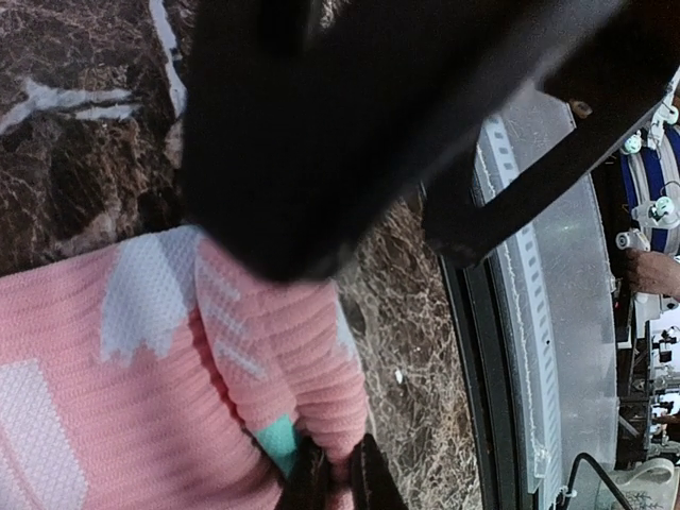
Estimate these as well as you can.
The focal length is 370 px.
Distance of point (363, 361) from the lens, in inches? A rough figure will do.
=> 5 inches
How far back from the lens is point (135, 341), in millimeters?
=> 65 millimeters
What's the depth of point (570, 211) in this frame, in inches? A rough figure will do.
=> 13 inches
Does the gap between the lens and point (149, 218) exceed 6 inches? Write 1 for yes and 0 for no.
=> 0
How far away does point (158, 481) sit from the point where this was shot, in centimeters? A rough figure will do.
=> 6 centimeters
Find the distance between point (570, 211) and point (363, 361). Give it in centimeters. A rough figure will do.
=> 33 centimeters
